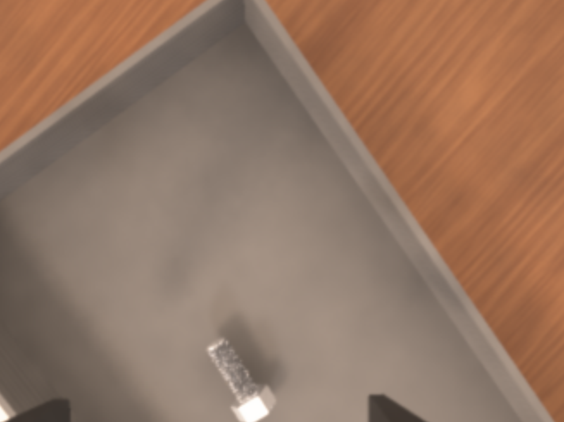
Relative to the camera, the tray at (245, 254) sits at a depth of 20.0 cm.
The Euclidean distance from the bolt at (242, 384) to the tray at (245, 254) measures 5.5 cm.
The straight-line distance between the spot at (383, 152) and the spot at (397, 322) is 7.5 cm.
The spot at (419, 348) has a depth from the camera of 20.3 cm.
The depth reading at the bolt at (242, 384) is 18.7 cm.
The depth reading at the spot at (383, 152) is 20.8 cm.
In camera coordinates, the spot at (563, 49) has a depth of 21.3 cm.
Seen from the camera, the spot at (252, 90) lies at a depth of 20.2 cm.
